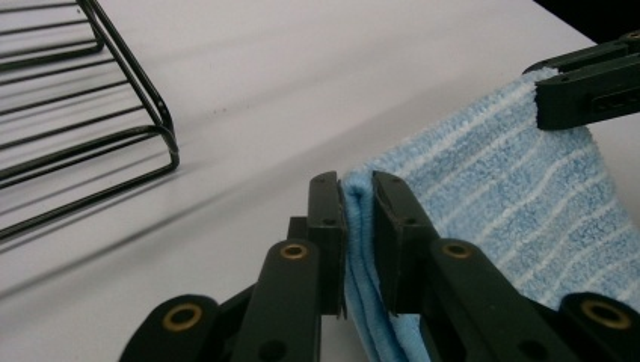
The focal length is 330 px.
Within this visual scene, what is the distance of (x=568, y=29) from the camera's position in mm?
380

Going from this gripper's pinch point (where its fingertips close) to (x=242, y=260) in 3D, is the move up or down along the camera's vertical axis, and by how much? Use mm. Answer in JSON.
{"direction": "down", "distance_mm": 30}

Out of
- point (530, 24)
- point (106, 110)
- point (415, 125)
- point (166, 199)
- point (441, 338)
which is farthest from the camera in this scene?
point (530, 24)

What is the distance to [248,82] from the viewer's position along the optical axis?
0.731ft

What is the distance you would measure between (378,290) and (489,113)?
80mm

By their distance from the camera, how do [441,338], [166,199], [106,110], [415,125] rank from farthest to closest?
[415,125] → [106,110] → [166,199] → [441,338]

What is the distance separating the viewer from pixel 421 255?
0.072 metres

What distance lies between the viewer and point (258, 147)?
19.5 cm

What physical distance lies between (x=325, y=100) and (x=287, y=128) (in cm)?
4.0

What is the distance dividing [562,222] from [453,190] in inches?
2.36

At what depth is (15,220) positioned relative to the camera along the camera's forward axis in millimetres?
145

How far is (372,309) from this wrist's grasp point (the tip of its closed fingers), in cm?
3.7

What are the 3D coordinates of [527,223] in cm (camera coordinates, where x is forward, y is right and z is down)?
(12.7, 8.1, 1.7)

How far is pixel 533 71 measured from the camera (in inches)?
5.74

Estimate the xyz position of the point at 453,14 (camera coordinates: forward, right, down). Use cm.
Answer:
(34.2, 14.0, -17.6)

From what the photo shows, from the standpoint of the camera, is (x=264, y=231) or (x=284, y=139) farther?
(x=284, y=139)

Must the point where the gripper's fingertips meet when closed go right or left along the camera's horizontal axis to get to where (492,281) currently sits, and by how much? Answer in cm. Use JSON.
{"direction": "right", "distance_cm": 2.1}

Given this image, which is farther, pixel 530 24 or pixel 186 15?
pixel 530 24

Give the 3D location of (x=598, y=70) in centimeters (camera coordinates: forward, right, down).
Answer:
(13.1, 11.2, -4.5)

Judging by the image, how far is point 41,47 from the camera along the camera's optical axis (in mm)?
199

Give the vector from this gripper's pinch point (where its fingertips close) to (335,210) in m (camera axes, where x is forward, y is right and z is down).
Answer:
(-0.031, -0.006, 0.000)

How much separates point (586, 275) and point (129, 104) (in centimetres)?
25.0

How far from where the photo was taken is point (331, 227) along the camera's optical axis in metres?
0.076

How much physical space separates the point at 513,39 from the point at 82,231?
0.402 meters

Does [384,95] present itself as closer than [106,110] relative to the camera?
No

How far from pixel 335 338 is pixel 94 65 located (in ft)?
0.697

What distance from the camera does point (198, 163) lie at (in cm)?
18.0
